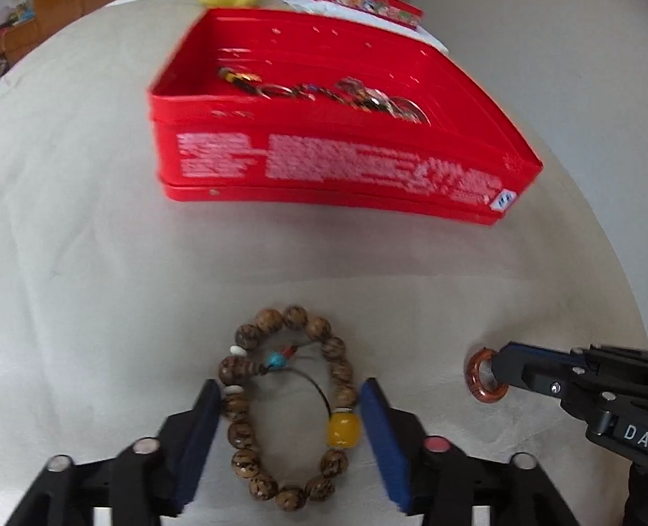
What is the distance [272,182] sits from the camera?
16.4 centimetres

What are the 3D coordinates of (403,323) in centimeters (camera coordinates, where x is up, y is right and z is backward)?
(-3.0, 4.1, -15.6)

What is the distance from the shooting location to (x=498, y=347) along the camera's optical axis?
0.540ft

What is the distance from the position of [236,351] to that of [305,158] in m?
0.100

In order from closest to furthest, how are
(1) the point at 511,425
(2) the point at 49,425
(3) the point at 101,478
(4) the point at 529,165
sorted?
(3) the point at 101,478
(2) the point at 49,425
(1) the point at 511,425
(4) the point at 529,165

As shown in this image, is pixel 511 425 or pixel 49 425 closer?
pixel 49 425

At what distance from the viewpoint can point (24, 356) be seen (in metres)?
0.092

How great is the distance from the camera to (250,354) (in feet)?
0.412

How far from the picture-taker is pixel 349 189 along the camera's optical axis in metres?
0.178

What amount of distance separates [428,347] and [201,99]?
0.523 feet

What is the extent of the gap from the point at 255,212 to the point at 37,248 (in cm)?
13.2

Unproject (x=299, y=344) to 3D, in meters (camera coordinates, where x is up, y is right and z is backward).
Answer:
(-0.036, -0.011, -0.134)

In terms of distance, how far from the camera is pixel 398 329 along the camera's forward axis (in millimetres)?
153

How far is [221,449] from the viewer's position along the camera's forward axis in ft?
0.335

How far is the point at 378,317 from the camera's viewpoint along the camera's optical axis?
15.3 centimetres

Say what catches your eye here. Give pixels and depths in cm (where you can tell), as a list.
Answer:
- open red tin (341, 166): 16.2 cm
- brown wooden bead bracelet (244, 461)
- flat red box (356, 0)

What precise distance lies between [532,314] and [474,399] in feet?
0.305

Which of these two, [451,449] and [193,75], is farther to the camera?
[193,75]
